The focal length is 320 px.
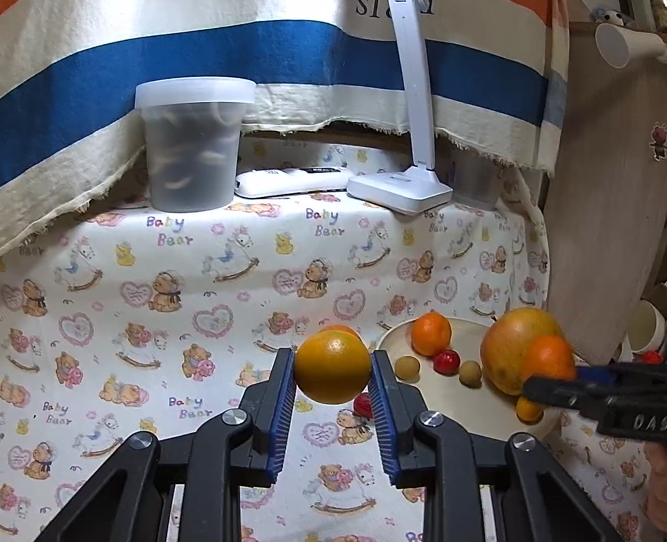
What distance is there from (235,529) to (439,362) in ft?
0.918

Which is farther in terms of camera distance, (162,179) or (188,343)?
(188,343)

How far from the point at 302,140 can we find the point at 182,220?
19.4 cm

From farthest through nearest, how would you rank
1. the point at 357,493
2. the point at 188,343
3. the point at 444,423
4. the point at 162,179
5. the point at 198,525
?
the point at 188,343 > the point at 162,179 > the point at 357,493 > the point at 444,423 > the point at 198,525

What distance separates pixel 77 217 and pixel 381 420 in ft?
0.836

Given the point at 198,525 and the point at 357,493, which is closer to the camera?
the point at 198,525

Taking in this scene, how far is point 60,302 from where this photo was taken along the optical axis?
19.0cm

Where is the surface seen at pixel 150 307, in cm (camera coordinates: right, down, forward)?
(-15.1, 3.0, 22.8)

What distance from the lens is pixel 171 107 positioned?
0.603ft

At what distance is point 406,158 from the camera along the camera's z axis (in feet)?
1.398

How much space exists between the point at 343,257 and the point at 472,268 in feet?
0.610

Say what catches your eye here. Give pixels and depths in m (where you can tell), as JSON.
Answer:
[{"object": "yellow-orange citrus fruit", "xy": [333, 368], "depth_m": 0.102}, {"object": "lidded plastic tub", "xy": [195, 145], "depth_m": 0.210}, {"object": "cream plate", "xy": [392, 337], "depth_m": 0.319}, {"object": "small red fruit", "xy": [364, 404]}, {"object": "white remote", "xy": [292, 181], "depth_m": 0.298}, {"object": "wooden board", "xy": [612, 191]}]

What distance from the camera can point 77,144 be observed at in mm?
150

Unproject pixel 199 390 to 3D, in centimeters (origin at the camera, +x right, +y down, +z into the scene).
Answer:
(-11.7, 10.4, 24.4)

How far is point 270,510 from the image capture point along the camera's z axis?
0.157 metres

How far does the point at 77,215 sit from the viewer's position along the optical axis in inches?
7.35

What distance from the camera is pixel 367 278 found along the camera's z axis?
312 mm

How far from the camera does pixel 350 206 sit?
293 millimetres
